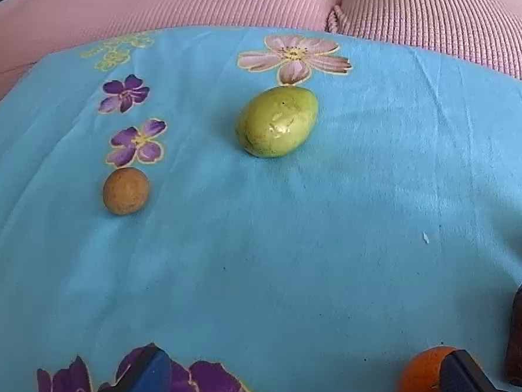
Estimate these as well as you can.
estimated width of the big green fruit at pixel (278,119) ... 4.3cm
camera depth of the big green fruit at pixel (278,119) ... 18.5cm
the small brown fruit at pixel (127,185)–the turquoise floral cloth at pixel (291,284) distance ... 9.8cm
